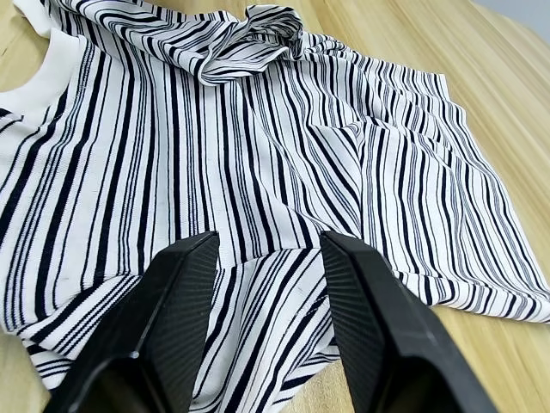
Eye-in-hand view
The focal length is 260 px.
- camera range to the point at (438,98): 13.8 inches.
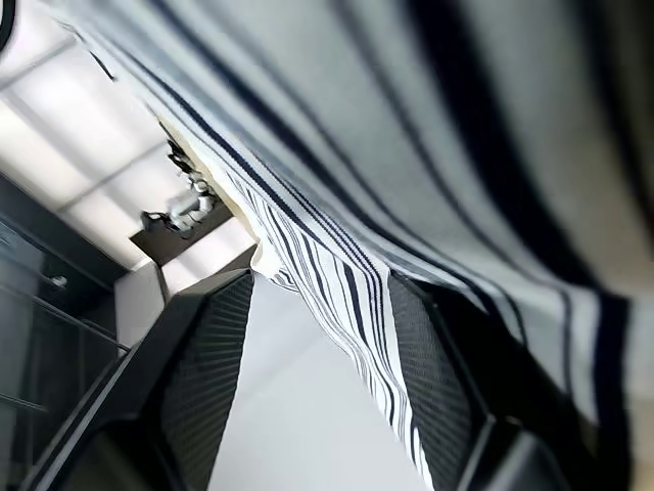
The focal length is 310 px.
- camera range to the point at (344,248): 4.4 inches.
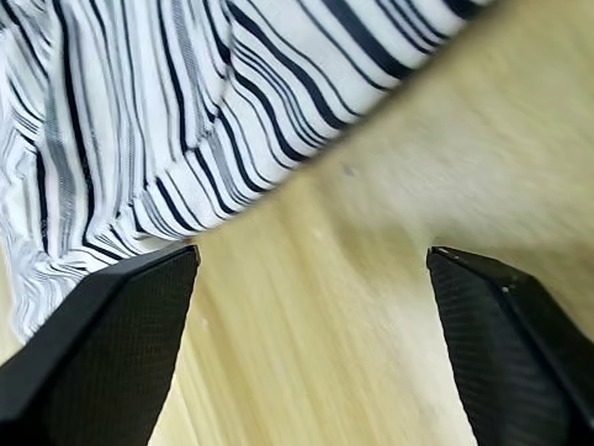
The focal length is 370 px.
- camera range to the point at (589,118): 2.9 inches.
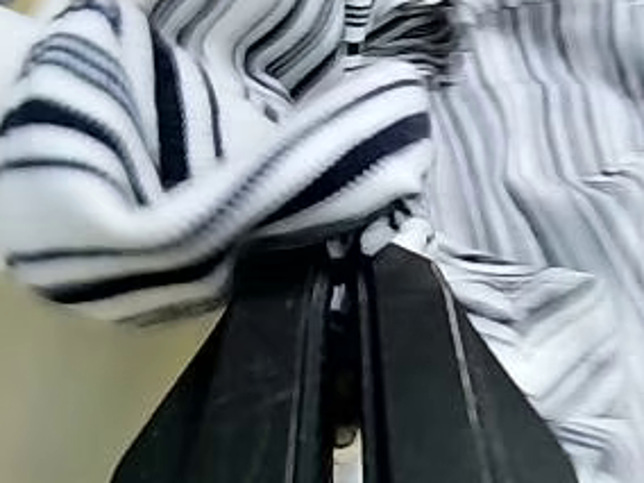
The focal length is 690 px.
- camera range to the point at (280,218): 3.0 inches.
